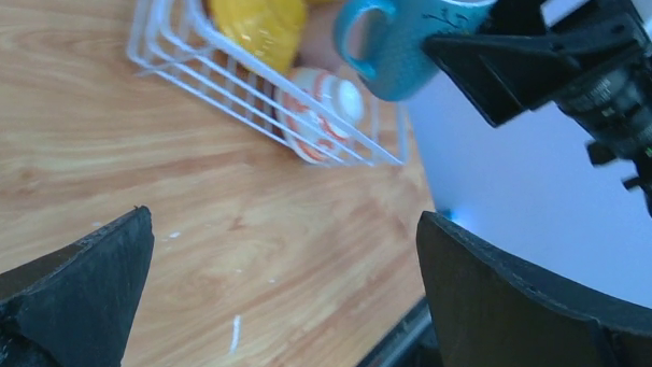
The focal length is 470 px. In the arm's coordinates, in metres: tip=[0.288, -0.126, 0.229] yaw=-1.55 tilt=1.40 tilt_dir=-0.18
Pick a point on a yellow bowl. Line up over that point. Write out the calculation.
Yellow bowl: at (255, 1)
Where the gripper would land: (12, 286)
Error right in the picture ≈ 0.132 m
Error up in the picture ≈ 0.278 m
Picture right, in the arm's axes = (cos(yaw), sin(yaw)) = (cos(-1.55), sin(-1.55)) = (0.021, -1.000)
Picture up, in the arm's axes = (-sin(yaw), cos(yaw)) = (1.000, 0.021)
Move = error right × picture right + error up × picture up = 0.132 × (0.021, -1.000) + 0.278 × (1.000, 0.021) = (0.281, -0.126) m
Goal = tip + move = (0.288, -0.126) + (0.281, -0.126) = (0.569, -0.252) m
Length of the move = √(0.281² + (-0.126)²) = 0.308 m
Lined up to begin with (within 0.02 m)? 0.308 ≥ 0.02, so no
